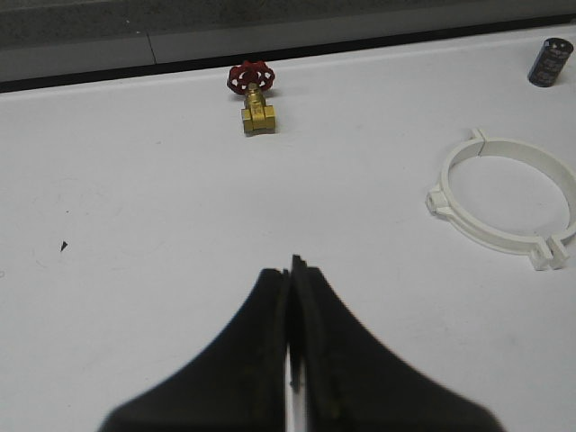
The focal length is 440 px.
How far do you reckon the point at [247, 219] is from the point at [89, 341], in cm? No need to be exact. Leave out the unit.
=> 16
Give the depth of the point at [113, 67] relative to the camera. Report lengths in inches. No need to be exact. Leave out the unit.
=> 21
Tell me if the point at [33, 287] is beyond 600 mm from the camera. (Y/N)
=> N
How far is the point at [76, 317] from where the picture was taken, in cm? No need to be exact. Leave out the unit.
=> 34
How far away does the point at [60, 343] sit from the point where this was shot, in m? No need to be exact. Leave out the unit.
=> 0.33
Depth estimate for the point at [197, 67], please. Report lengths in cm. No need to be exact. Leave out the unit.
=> 54
